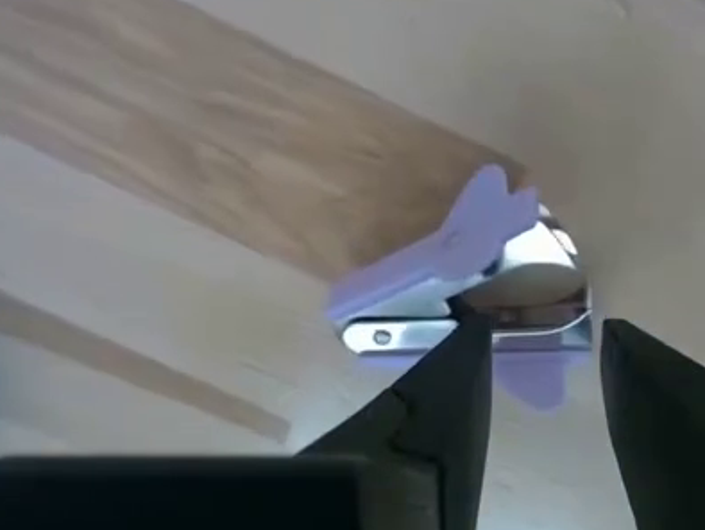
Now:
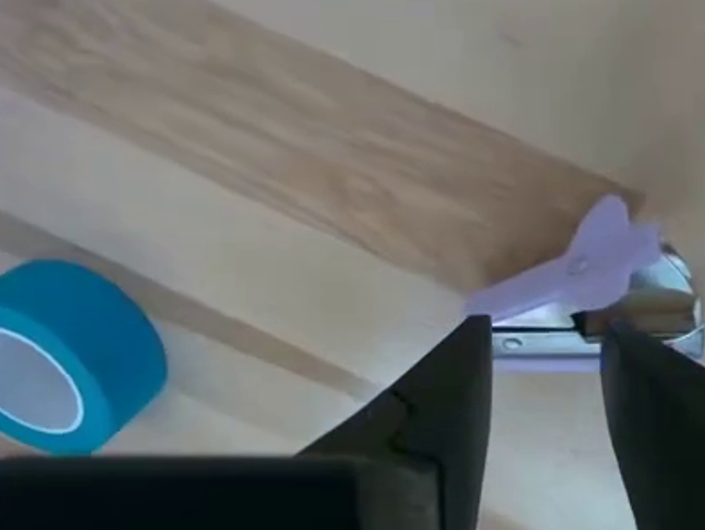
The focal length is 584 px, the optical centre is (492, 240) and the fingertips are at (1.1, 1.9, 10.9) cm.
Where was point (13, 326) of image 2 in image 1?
out of view
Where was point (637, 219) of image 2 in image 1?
[518, 190]
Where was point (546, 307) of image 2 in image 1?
[419, 292]
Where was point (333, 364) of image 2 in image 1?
[185, 373]
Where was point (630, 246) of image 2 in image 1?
[508, 217]
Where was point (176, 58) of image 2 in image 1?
[0, 2]
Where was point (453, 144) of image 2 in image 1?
[313, 103]
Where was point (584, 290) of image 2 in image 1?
[460, 271]
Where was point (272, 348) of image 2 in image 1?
[113, 357]
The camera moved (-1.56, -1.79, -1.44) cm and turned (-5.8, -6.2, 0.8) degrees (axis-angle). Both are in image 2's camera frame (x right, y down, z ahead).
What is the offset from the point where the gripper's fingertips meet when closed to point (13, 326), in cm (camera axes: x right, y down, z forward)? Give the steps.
Match in image 1: out of view, so can't triangulate
Depth ≈ 16.8 cm
Right of the camera ≈ -14.0 cm
Down from the camera ≈ 2.5 cm
From the fingertips = (right, down, depth) - fingertips = (-14.0, 2.5, 16.8) - (1.1, 1.9, 10.9) = (-15.1, 0.6, 5.9) cm
Between the fingers? no
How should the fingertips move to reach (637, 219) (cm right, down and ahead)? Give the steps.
Match in image 1: (518, 190)
Lens distortion: small
Corrected for the turn = (518, 190) rotated by (5.8, 6.2, -0.8) degrees = (582, 128)
Parallax in y = 128 - 219 = -91 px
Pixels from centre = 128 - 240 = -112 px
Depth = (focal length × move down - pixels from centre × move ahead) / parallax = (584 × (-1.79) - (-112) × (-1.44)) / (-91) = (-1045.36 - 161.28) / (-91) = -1206.64 / (-91) = 13.3 cm
Right of the camera = (x - centre x) × depth / focal length = (637 - 492) × 13.3 / 584 = 3.3 cm
Down from the camera = (y - centre y) × depth / focal length = (219 - 240) × 13.3 / 584 = -0.5 cm
From the fingertips = (right, down, depth) - fingertips = (3.3, -0.5, 13.3) - (1.1, 1.9, 10.9) = (2.2, -2.4, 2.4) cm
Between the fingers? no
